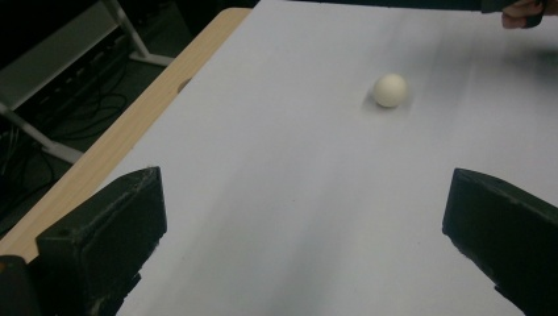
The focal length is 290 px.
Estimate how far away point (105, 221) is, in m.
0.06
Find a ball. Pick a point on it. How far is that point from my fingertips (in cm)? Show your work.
Where the fingertips would meet: pixel (303, 177), depth ≈ 11.4 cm
Ball: pixel (391, 91), depth ≈ 33.5 cm
Forward = object depth - fingertip depth = 33.5 - 11.4 = 22.1 cm
Right of the fingertips ≈ 12.2 cm
Down from the fingertips ≈ -8.6 cm
Straight-line distance = sqrt(forward^2 + right^2 + down^2) = sqrt(22.1^2 + 12.2^2 + (-8.6)^2) = 26.7 cm
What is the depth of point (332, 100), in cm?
38.8
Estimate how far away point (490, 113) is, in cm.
33.2
